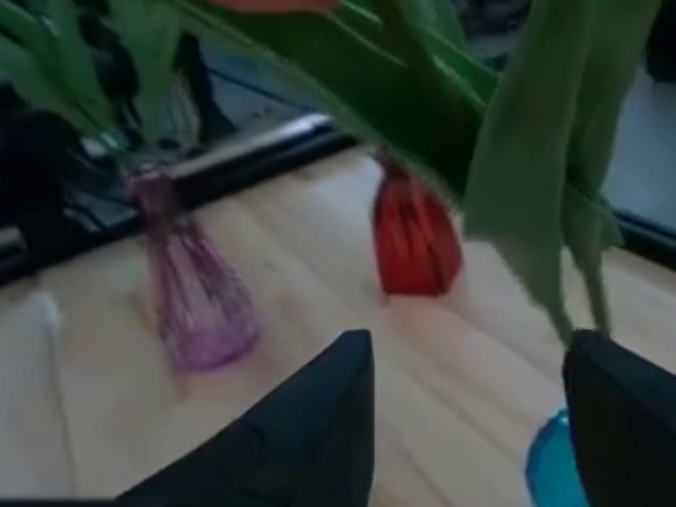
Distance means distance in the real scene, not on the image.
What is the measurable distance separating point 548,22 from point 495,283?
0.408 metres

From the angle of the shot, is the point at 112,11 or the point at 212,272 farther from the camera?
the point at 212,272

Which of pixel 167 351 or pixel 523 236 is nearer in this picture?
pixel 523 236

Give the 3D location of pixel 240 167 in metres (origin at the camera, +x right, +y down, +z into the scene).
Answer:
(-0.110, -0.100, 0.819)

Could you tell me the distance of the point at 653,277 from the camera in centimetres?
44.9

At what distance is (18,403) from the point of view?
51.9 centimetres

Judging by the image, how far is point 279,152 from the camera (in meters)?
0.830

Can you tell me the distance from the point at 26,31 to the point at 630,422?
400 mm

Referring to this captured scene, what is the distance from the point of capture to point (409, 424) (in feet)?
1.278

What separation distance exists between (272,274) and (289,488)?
0.536 m

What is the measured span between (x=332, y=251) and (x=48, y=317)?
254 millimetres

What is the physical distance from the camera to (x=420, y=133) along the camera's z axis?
0.117 metres

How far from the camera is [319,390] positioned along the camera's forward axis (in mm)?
81

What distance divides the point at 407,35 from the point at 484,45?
179.51 inches

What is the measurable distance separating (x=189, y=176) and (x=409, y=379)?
493 millimetres

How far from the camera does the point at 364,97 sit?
112 mm

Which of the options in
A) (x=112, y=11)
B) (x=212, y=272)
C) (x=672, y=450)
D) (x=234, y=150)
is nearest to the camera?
(x=672, y=450)

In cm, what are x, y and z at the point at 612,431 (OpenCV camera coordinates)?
(3.4, 2.2, 8.3)

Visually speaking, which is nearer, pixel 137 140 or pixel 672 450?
pixel 672 450

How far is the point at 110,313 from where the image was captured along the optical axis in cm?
60.8

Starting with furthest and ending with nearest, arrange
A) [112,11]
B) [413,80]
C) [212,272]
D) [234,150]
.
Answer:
[234,150] → [212,272] → [112,11] → [413,80]

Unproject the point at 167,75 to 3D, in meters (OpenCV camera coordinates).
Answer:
(-0.105, -0.111, 0.444)

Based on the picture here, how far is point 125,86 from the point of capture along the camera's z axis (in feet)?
1.491
